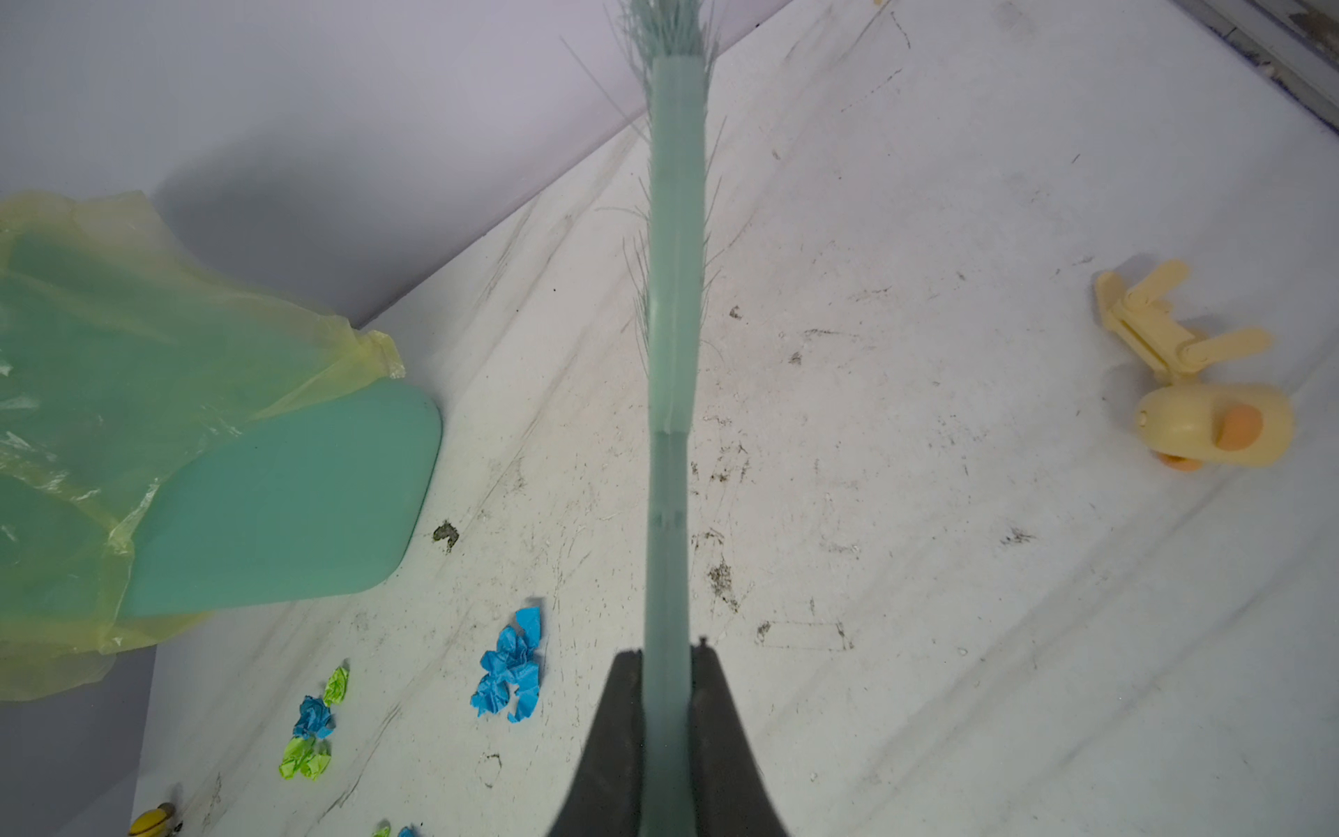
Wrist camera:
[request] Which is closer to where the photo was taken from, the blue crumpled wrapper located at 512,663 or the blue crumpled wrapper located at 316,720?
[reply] The blue crumpled wrapper located at 512,663
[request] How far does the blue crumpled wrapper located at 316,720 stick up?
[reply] Roughly 0.017 meters
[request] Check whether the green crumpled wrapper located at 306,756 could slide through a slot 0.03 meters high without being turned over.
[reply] Yes
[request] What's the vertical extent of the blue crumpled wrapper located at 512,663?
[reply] Roughly 0.020 meters
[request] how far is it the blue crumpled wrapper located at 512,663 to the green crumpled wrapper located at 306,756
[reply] Roughly 0.247 meters
